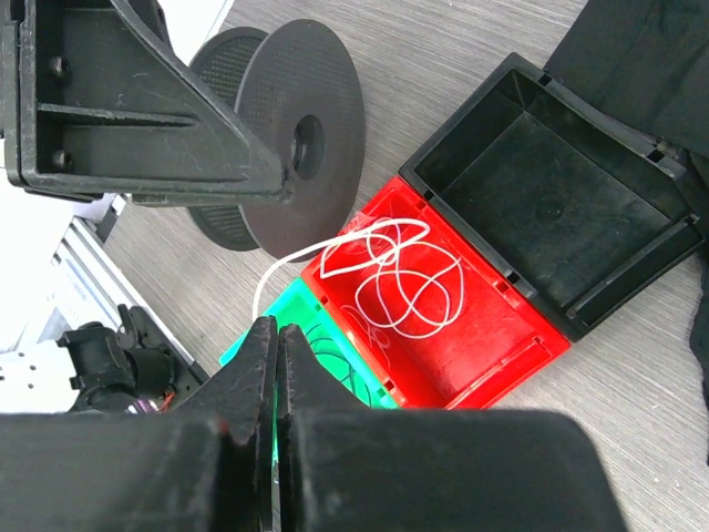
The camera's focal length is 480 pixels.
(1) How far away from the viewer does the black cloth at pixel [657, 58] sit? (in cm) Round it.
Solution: 35 centimeters
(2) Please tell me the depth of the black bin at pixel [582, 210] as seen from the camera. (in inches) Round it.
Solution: 15 inches
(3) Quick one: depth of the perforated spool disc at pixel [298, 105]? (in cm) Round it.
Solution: 38 centimeters
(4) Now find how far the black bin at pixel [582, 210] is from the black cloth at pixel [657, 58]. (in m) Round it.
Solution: 0.12 meters
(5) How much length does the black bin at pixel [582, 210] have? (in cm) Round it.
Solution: 18 centimeters
